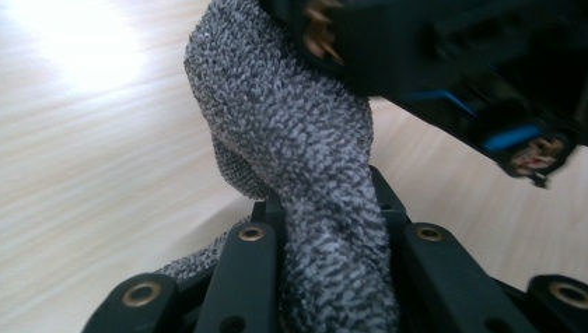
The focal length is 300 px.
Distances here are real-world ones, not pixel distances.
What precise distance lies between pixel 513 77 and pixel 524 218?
195 millimetres

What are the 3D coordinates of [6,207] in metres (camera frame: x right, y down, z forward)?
(-0.139, 0.020, 0.145)

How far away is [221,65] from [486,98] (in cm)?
8.2

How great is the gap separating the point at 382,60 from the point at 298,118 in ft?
0.078

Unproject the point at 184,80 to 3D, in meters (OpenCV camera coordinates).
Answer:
(-0.083, -0.065, 0.230)

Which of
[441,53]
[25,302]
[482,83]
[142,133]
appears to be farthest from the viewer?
[142,133]

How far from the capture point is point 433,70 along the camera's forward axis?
69 millimetres

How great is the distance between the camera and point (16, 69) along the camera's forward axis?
19.6 cm

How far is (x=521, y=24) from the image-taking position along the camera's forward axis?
6.4 cm

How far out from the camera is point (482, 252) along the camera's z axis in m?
0.205

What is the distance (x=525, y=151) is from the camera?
0.106 metres

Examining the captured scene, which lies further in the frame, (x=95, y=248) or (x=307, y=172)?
(x=95, y=248)

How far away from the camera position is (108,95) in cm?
20.2

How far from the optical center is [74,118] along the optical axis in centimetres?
18.5

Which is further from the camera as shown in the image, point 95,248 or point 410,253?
point 95,248

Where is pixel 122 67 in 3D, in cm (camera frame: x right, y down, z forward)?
(-12.5, -7.2, 22.1)

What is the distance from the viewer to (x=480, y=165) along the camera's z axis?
0.863ft

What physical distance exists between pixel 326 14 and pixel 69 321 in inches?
6.01

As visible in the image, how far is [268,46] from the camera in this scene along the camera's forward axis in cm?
7.9

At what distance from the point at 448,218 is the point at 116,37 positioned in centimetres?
28.8

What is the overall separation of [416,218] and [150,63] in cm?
22.6

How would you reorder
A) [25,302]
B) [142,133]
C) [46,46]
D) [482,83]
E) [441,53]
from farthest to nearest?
[46,46], [142,133], [25,302], [482,83], [441,53]
